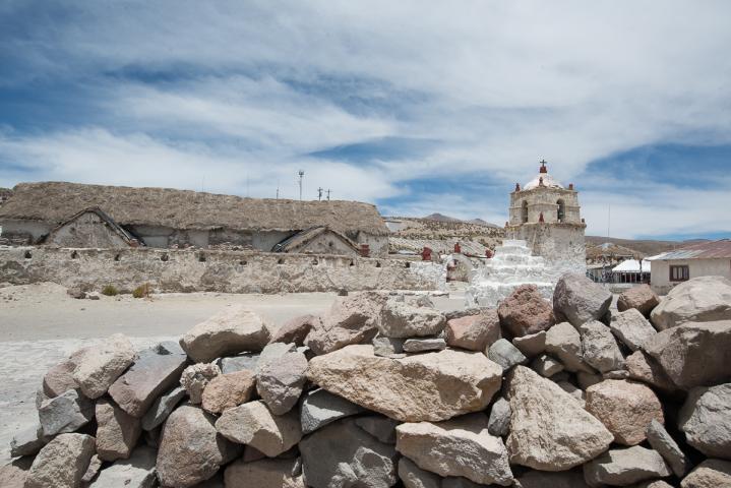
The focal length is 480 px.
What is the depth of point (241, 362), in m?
4.27
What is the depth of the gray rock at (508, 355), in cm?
365.2
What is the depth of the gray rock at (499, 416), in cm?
337.5
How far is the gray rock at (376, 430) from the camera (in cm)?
358.2
